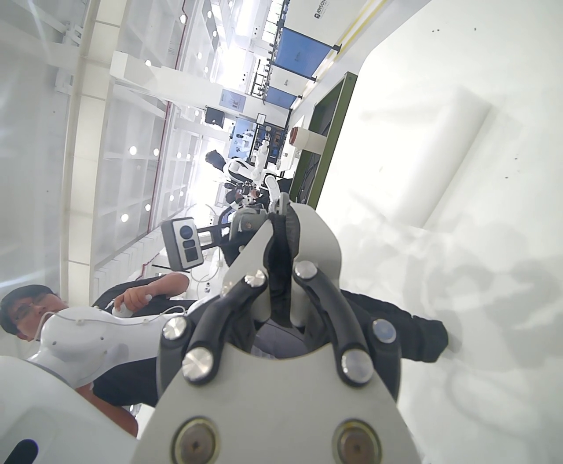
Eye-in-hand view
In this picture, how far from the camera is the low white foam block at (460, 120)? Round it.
21cm
